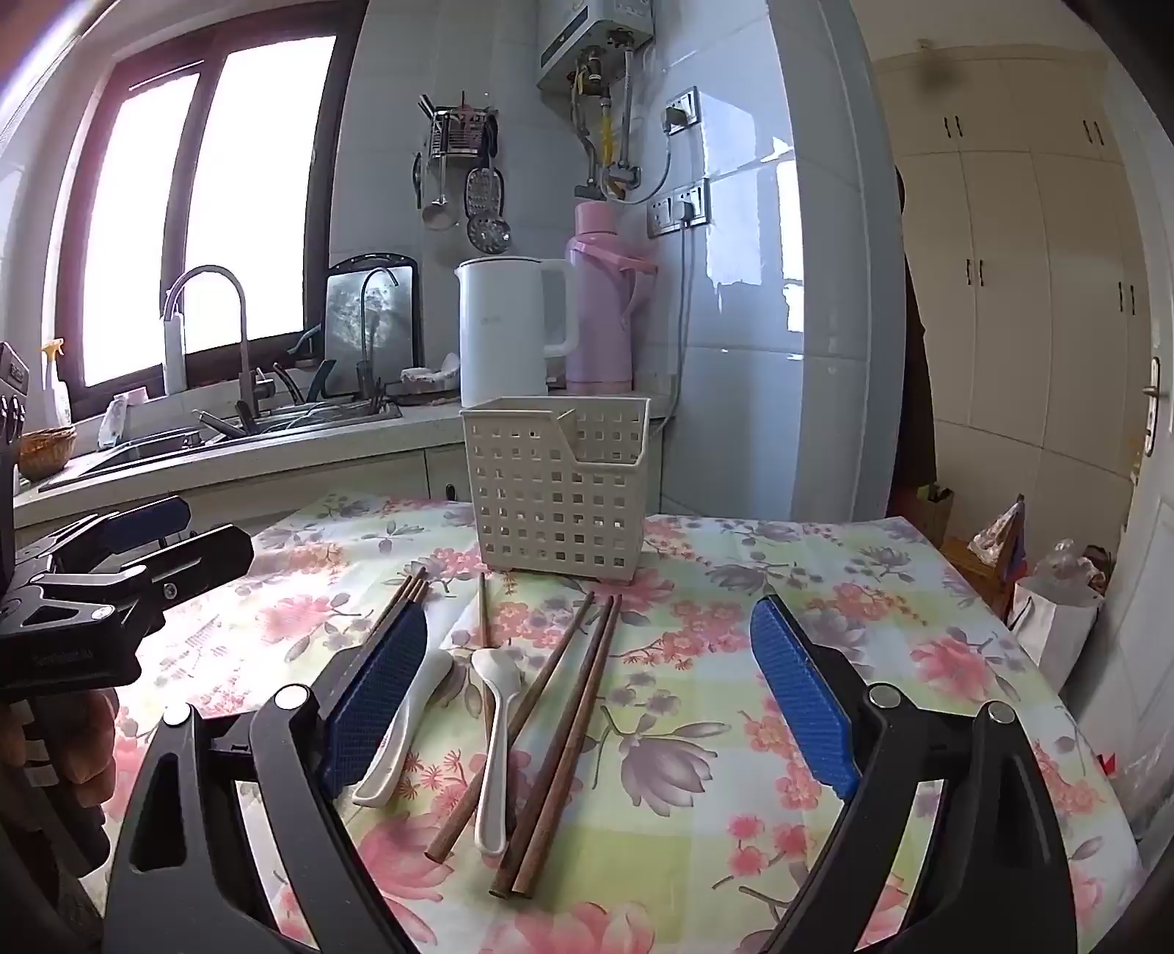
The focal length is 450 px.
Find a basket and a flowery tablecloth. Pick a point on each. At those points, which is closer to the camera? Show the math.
Basket: at (562, 492), depth ≈ 36.3 cm
Flowery tablecloth: at (734, 646), depth ≈ 29.4 cm
Depths: 29.4 < 36.3
Closer to the camera: flowery tablecloth
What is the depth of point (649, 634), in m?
0.316
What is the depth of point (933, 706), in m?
0.204
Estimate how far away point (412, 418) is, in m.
0.660
